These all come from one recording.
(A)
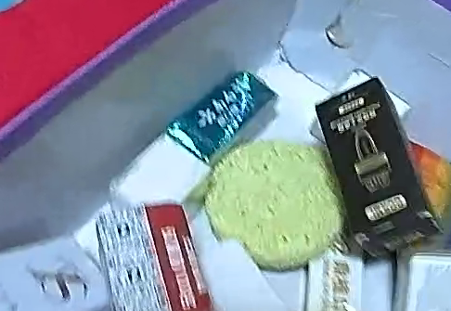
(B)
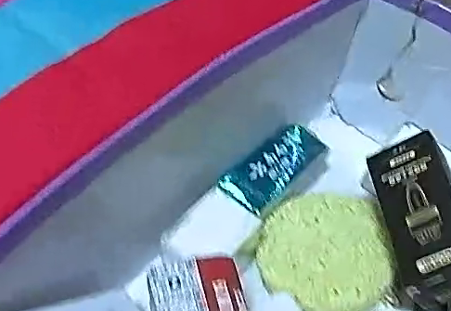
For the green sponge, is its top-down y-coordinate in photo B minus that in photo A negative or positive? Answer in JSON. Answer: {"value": "positive"}
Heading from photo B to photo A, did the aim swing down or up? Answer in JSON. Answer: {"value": "down"}
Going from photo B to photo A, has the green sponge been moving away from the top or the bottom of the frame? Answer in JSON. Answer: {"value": "the bottom"}
